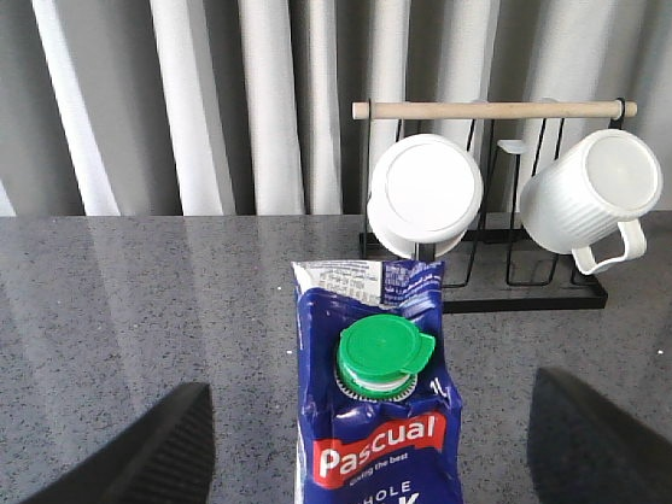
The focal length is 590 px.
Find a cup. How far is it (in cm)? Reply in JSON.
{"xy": [594, 193], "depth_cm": 45.8}
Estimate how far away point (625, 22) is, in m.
0.620
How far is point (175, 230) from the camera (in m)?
0.643
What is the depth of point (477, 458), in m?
0.408
